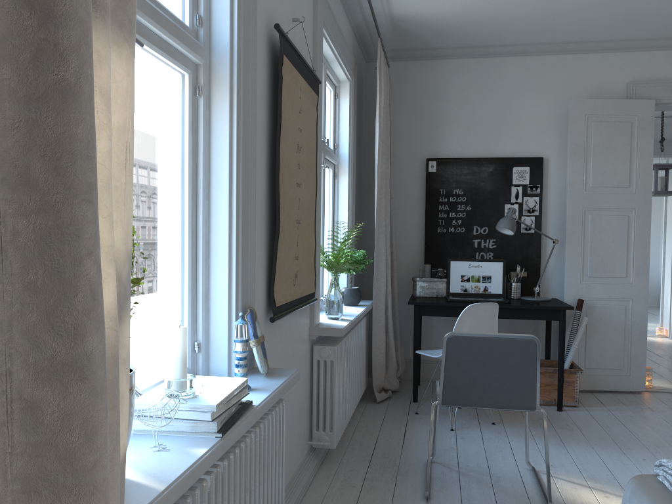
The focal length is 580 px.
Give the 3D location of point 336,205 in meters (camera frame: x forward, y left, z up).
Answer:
(4.22, -0.01, 0.42)

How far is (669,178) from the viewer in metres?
5.91

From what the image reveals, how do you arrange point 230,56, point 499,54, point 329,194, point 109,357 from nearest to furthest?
point 109,357 < point 230,56 < point 329,194 < point 499,54

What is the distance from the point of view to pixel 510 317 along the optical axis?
4.22m

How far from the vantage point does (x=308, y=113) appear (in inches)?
107

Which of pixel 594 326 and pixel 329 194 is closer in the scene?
pixel 329 194

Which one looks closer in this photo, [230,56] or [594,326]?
[230,56]

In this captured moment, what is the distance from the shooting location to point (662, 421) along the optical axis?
13.0 ft

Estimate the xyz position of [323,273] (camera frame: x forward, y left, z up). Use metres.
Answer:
(3.74, 0.08, -0.07)

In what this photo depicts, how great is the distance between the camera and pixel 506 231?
450cm

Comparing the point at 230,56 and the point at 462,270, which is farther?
the point at 462,270

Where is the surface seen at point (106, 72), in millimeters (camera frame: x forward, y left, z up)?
(700, 276, 229)

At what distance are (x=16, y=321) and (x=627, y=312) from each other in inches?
192

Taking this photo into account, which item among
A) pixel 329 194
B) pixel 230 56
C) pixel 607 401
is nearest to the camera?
pixel 230 56

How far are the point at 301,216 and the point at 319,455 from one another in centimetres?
136

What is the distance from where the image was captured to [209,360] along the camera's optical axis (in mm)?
1889

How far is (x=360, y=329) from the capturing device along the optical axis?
3.94 metres

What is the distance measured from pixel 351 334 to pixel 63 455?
2974mm

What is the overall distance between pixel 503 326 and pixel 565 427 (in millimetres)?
1246

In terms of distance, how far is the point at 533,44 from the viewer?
472cm

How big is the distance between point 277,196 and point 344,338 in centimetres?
128

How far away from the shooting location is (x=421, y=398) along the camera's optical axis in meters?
4.04

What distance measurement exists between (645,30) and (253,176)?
383 centimetres
